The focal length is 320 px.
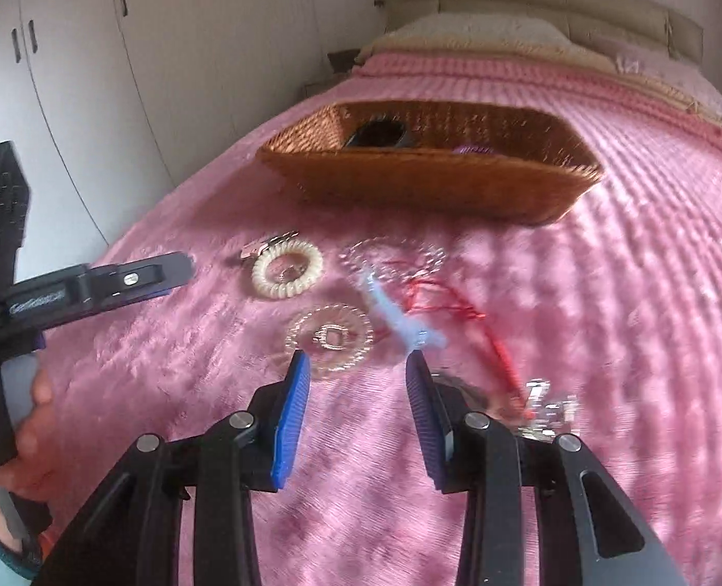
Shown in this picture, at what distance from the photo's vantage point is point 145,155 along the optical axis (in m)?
0.840

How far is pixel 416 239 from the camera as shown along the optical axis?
0.765 feet

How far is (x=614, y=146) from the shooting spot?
0.340m

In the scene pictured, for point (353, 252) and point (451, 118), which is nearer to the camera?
point (353, 252)

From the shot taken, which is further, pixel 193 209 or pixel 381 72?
pixel 381 72

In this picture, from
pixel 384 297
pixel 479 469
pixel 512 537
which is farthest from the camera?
pixel 384 297

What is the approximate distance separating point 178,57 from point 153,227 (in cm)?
103.1

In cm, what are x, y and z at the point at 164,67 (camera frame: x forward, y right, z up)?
(76.7, -71.2, 81.0)

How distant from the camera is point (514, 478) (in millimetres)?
56

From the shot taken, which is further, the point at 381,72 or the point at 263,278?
the point at 381,72

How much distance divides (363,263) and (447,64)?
0.943 meters

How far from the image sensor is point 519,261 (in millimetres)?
203

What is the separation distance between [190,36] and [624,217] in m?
1.426

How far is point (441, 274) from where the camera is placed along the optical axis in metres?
0.205

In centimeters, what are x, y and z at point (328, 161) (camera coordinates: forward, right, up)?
(22.0, -2.4, 9.7)

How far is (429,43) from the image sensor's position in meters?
0.848

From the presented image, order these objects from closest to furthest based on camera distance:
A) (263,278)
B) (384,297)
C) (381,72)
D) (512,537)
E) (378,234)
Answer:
(512,537) → (384,297) → (263,278) → (378,234) → (381,72)

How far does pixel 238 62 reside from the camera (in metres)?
1.075

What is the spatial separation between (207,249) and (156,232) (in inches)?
4.46

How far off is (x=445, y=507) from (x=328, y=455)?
0.193ft

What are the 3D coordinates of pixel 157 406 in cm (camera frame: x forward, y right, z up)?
(15.9, -12.6, -7.2)

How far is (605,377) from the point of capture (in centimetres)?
13.4

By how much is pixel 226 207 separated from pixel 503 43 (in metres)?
1.094
